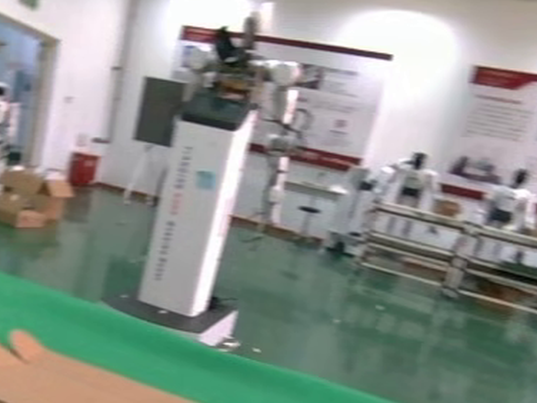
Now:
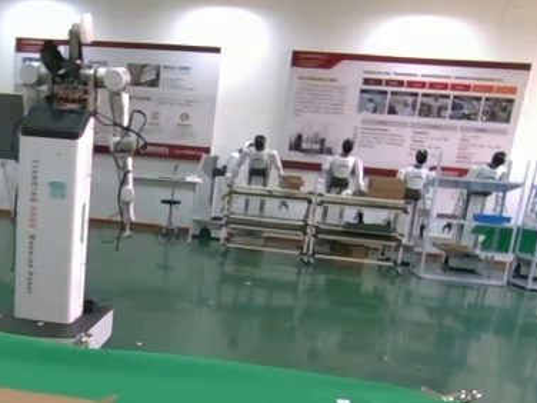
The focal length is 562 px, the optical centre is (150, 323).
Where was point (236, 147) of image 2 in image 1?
[390, 163]
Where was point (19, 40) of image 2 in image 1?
[185, 28]
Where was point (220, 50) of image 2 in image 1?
[392, 58]
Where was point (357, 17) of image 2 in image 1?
out of view
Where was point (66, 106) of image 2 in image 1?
[229, 96]
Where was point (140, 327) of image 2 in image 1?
[257, 333]
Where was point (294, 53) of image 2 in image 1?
[477, 69]
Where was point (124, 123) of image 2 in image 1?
[285, 121]
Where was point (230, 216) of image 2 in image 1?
[371, 234]
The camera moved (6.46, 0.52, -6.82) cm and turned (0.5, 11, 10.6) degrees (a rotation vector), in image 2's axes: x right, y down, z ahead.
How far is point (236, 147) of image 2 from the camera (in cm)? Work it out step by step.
In image 1: (390, 163)
Lens distortion: small
Without the rotation = (390, 163) rotated by (-0.5, -11, -10.6) degrees = (240, 147)
Parallax in x = 240 - 236 = 4 px, too small to triangulate
Depth by eye ≈ 653.7 cm
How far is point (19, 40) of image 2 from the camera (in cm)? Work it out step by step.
In image 1: (185, 28)
Lens distortion: small
Without the rotation = (185, 28) rotated by (-0.5, -11, -10.6) degrees = (22, 38)
Parallax in x = 22 - 19 = 3 px, too small to triangulate
Depth by eye ≈ 659.1 cm
